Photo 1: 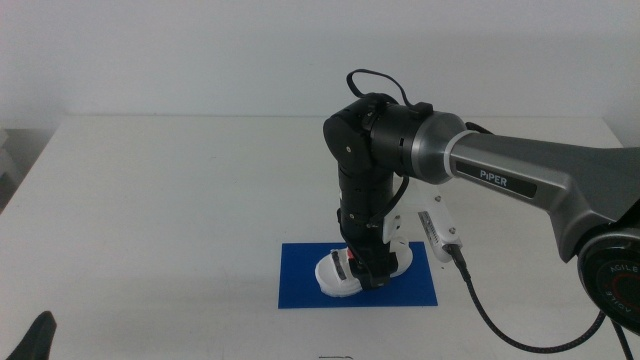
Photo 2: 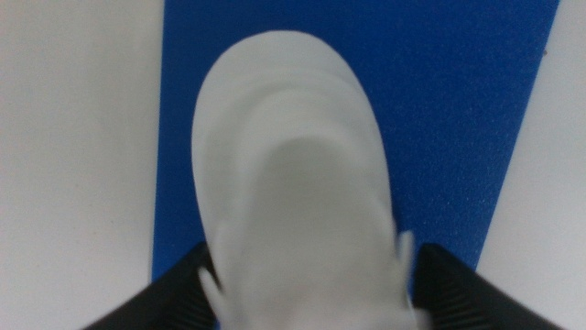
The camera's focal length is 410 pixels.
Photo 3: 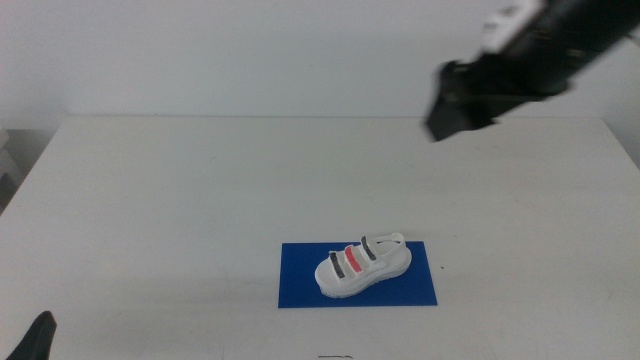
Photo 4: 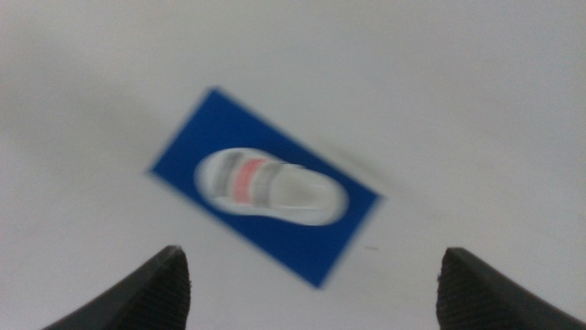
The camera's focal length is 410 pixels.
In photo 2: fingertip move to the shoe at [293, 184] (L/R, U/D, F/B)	Left by 1 cm, up by 2 cm, forward by 1 cm
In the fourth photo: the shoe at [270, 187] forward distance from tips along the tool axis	23 cm
